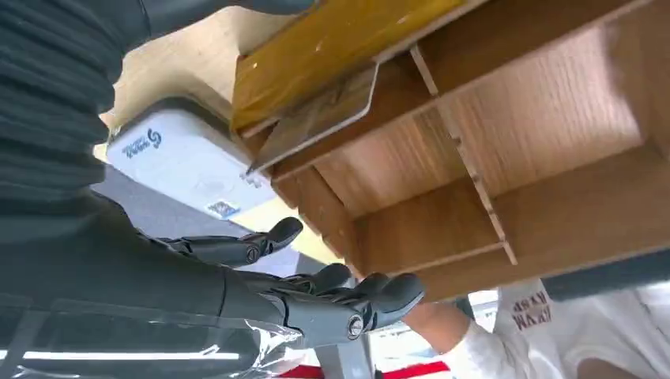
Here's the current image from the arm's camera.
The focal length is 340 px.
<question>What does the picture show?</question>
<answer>A black robotic hand reaches beside a wooden unit with divided compartments, with a white box-like object nearby.</answer>
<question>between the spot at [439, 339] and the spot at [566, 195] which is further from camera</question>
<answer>The spot at [439, 339]</answer>
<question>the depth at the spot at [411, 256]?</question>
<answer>Roughly 9.4 inches</answer>
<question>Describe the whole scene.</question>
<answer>A black robotic hand with its fingers extended fills the left side of the view, next to a brown wooden unit split into empty-looking compartments. A white rounded box-like object with a blue logo sits on the left, near a yellow surface. At the lower right, part of a person in a light top with dark red lettering is visible.</answer>
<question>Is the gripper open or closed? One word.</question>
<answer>Open</answer>
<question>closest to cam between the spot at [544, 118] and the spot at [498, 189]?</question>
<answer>The spot at [544, 118]</answer>
